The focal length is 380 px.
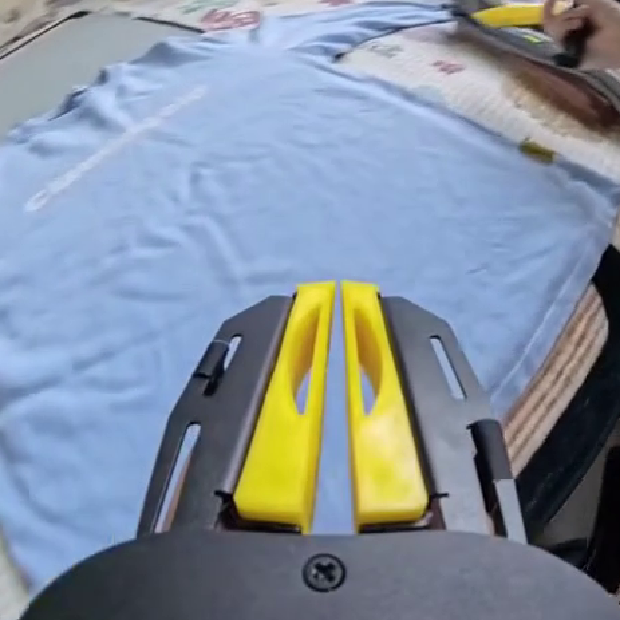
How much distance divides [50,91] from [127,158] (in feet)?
1.555

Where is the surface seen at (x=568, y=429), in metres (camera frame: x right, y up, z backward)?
(0.209, -0.102, -0.258)

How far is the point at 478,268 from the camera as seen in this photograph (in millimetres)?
314

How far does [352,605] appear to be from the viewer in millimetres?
45

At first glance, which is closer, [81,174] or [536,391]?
[536,391]

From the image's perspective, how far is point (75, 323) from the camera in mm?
320

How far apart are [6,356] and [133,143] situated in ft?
1.038

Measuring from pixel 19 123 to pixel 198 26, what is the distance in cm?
47.9

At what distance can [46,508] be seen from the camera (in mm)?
239

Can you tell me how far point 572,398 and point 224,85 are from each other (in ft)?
1.953

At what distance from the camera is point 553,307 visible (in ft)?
0.947

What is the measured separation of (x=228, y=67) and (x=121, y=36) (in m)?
0.535

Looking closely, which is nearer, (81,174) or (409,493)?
(409,493)

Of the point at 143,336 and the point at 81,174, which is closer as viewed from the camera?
the point at 143,336

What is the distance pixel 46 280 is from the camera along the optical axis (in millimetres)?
349

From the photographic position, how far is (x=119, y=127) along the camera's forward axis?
1.575 feet

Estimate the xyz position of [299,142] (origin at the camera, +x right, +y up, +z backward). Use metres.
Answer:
(-0.014, 0.197, -0.419)

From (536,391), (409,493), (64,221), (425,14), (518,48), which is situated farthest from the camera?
(425,14)

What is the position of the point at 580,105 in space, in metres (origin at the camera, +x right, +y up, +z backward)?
(0.456, 0.339, -0.473)

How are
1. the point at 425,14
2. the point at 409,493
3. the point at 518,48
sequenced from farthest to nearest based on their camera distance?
1. the point at 425,14
2. the point at 518,48
3. the point at 409,493

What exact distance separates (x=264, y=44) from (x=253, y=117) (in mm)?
260

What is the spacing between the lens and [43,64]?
2.490 feet

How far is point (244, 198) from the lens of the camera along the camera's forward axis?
37.8 centimetres
